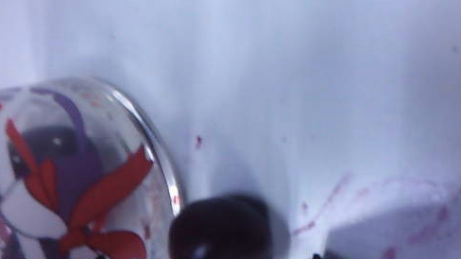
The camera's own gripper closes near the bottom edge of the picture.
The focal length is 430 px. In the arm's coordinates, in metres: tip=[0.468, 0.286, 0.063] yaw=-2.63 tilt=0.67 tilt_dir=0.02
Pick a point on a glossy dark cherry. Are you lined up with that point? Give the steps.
Glossy dark cherry: at (220, 237)
Where the gripper would land if lowered vertically: (212, 255)
Error right in the picture: about 0.000 m
Error up in the picture: about 0.004 m
Picture right, in the arm's axes = (cos(yaw), sin(yaw)) = (cos(-2.63), sin(-2.63)) = (-0.872, -0.490)
Picture up, in the arm's axes = (-sin(yaw), cos(yaw)) = (0.490, -0.872)
Move = error right * picture right + error up * picture up = 0.000 * (-0.872, -0.490) + 0.004 * (0.490, -0.872) = (0.002, -0.003) m
Goal = tip + move = (0.468, 0.286) + (0.002, -0.003) = (0.470, 0.283) m
Length of the move = sqrt(0.002^2 + (-0.003)^2) = 0.004 m
Lined up (within 0.02 m)? 0.004 < 0.02, so yes
